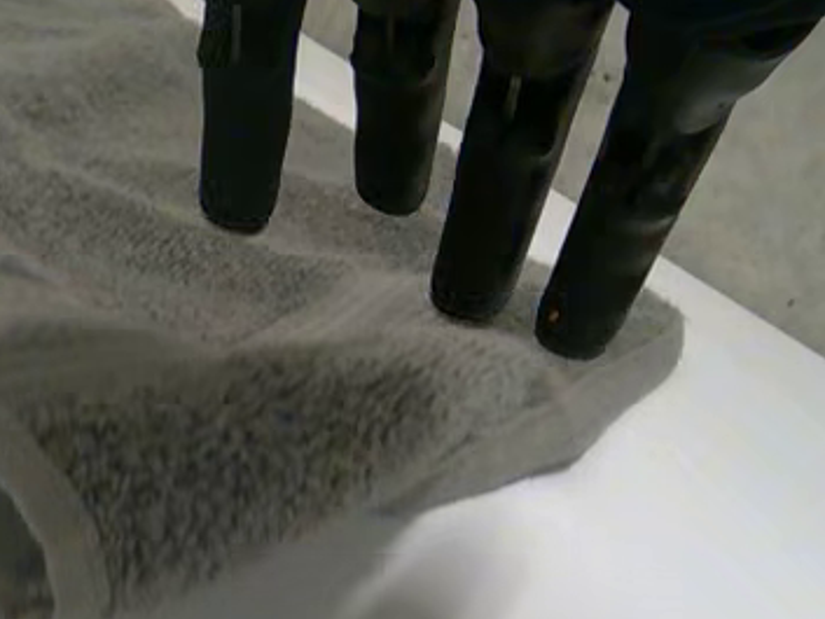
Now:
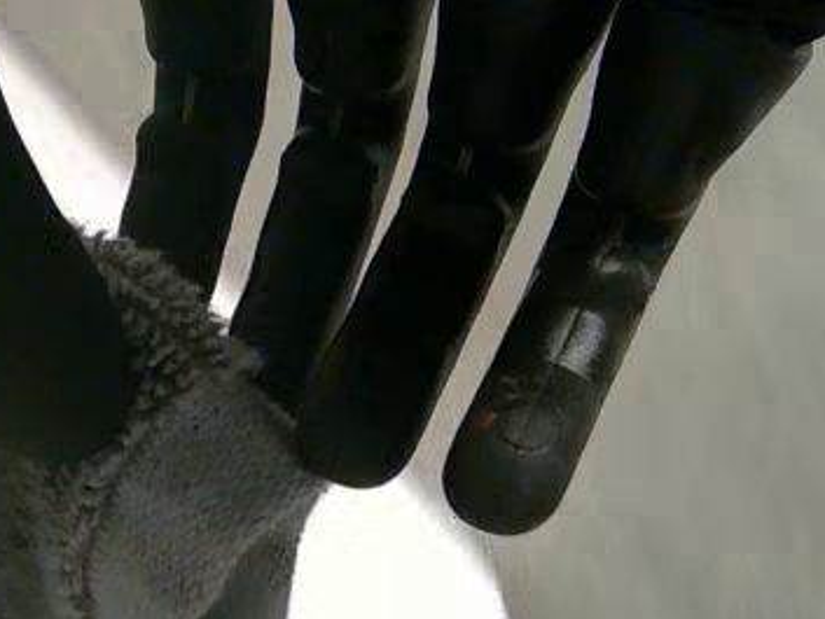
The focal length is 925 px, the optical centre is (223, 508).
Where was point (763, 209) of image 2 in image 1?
out of view
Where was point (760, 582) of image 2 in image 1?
out of view
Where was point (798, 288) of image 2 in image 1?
out of view
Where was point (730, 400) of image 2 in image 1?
out of view
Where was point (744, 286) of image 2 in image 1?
out of view
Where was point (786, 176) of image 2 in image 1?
out of view
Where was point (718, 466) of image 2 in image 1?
out of view
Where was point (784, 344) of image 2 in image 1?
out of view
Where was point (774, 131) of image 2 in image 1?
out of view
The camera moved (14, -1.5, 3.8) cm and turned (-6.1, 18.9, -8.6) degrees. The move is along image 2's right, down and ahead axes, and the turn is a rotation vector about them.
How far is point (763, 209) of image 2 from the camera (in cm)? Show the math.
Match in image 1: out of view, so can't triangulate
Depth by eye ≈ 54.7 cm
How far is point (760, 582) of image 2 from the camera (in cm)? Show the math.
Match in image 1: out of view, so can't triangulate
Depth by eye ≈ 63.6 cm
